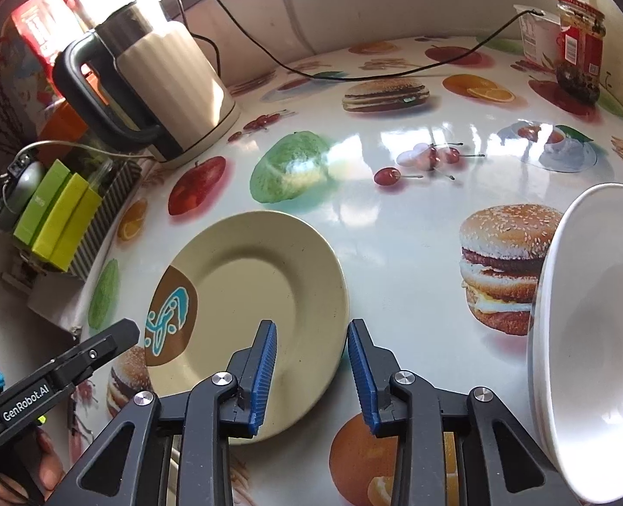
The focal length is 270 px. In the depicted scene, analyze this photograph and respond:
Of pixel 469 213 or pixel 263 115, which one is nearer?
pixel 469 213

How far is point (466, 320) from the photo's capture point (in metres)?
0.116

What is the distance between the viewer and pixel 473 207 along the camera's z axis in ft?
0.471

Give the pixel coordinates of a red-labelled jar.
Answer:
(580, 39)

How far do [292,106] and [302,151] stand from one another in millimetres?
104

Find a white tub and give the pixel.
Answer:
(535,34)

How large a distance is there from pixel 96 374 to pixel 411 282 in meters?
0.316

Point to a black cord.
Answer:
(353, 79)

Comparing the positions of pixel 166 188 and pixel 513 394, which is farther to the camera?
pixel 166 188

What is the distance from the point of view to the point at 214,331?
0.158 m

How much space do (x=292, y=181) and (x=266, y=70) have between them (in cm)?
35.0

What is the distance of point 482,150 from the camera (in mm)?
161

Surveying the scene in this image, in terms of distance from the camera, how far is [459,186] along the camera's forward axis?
15.4 centimetres

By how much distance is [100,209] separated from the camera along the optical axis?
0.321 m

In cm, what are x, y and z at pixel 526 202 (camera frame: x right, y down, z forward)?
(14.1, -3.4, 13.0)

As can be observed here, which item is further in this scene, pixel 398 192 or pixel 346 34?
pixel 346 34

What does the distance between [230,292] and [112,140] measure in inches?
8.56

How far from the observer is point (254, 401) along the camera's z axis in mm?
69

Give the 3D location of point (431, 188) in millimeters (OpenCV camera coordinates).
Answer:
(80, -43, 161)

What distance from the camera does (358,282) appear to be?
0.488ft
